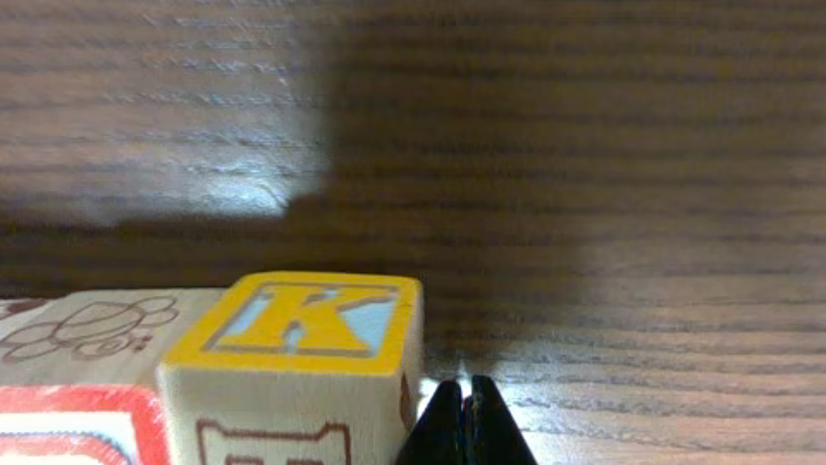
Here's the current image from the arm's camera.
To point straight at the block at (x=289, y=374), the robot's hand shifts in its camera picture up.
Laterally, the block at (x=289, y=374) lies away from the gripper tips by 0.8 inches left.
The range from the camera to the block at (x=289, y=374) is 2.8 inches.
